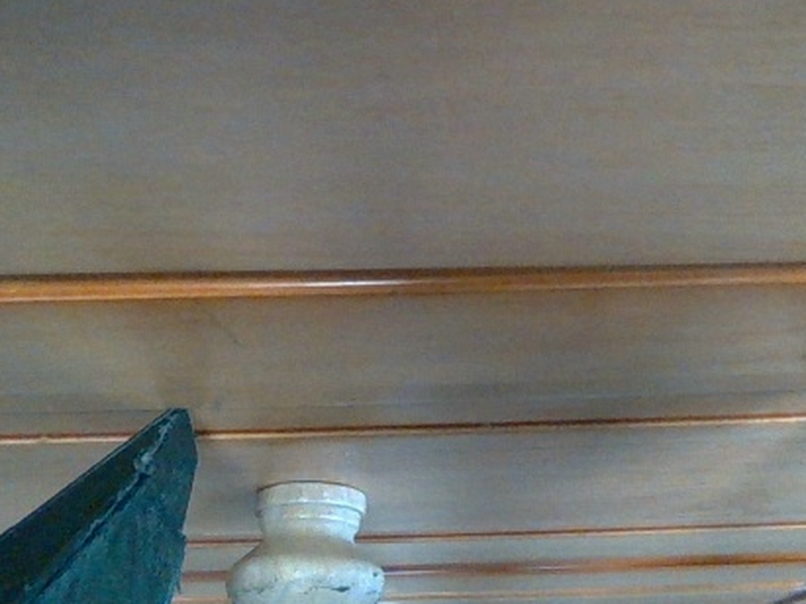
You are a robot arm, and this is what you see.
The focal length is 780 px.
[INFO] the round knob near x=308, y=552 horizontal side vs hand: Left.
